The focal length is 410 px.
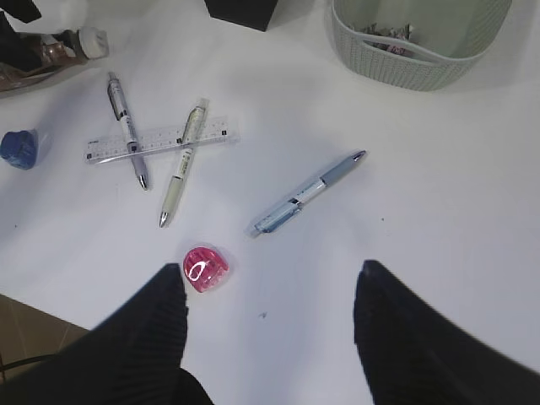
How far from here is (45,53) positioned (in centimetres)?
45.8

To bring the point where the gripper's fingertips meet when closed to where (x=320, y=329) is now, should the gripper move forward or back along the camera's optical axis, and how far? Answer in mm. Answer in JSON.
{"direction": "forward", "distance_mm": 278}

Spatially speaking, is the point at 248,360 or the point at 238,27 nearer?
the point at 248,360

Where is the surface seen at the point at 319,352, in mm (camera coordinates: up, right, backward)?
(-157, 45, -395)

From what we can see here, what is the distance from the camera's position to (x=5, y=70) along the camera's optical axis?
0.460 metres

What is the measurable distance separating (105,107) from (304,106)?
229 millimetres

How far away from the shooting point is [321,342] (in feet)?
1.301

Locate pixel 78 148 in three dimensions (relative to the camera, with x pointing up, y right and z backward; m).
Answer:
(0.044, -0.220, -0.473)

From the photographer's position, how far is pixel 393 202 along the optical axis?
42.1cm

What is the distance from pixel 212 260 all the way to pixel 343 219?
0.454ft

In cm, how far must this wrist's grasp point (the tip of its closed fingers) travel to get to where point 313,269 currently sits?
30.1

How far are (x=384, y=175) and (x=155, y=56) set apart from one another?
29.7cm

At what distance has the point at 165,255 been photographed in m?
0.432

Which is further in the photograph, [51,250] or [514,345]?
[51,250]

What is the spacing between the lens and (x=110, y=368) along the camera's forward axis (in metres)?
0.070

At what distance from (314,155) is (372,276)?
1.120 feet

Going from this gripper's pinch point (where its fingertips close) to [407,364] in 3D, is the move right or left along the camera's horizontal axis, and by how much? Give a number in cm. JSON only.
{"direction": "right", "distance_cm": 2.8}

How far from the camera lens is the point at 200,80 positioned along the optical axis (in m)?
0.478

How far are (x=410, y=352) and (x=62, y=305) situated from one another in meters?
0.437

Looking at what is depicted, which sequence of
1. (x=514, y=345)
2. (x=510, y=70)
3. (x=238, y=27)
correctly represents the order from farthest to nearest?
1. (x=238, y=27)
2. (x=510, y=70)
3. (x=514, y=345)

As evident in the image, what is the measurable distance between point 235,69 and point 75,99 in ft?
0.628

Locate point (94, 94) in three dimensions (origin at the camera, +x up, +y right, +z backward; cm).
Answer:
(10.8, -20.7, -48.7)

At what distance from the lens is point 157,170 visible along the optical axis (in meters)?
0.455

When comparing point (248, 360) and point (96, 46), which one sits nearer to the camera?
point (248, 360)

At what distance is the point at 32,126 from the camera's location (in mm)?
486

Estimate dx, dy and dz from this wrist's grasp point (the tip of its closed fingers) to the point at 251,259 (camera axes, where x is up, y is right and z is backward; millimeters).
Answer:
(-49, -19, -301)

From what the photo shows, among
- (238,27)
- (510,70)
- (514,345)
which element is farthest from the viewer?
(238,27)
